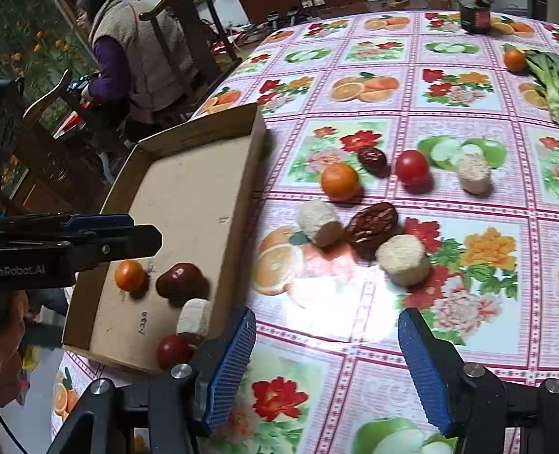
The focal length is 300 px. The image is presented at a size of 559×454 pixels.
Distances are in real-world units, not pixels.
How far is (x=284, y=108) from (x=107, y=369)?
0.384 metres

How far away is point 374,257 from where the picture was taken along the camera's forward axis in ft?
0.694

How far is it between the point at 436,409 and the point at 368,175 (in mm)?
224

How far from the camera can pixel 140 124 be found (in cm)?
149.2

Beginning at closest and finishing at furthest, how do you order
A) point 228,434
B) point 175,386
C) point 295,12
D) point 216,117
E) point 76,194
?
point 175,386
point 228,434
point 216,117
point 76,194
point 295,12

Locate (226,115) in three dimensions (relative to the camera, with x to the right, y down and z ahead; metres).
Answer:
(-0.071, -0.140, 0.355)

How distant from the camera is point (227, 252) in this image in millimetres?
231

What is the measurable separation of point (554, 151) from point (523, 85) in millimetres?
127

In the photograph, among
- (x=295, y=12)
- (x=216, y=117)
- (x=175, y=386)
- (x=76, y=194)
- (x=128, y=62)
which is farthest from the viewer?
(x=295, y=12)

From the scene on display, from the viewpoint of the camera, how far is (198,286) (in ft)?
0.822

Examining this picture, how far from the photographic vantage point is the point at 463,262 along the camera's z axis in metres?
0.179

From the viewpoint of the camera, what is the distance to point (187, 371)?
0.255ft

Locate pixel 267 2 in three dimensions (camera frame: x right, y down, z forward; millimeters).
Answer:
(-191, -1963, 2060)

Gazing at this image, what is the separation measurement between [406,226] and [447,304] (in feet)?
0.231

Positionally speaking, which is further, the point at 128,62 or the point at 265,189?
the point at 128,62

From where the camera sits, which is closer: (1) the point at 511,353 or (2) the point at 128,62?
(1) the point at 511,353

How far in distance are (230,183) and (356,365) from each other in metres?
0.228

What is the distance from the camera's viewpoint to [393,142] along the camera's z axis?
0.269 meters

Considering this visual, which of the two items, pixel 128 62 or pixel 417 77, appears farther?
pixel 128 62

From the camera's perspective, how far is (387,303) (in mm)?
189

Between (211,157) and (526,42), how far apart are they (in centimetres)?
53.8

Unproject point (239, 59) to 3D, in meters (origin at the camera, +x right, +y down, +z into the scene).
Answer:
(-0.247, -0.896, 1.411)

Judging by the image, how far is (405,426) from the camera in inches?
5.49
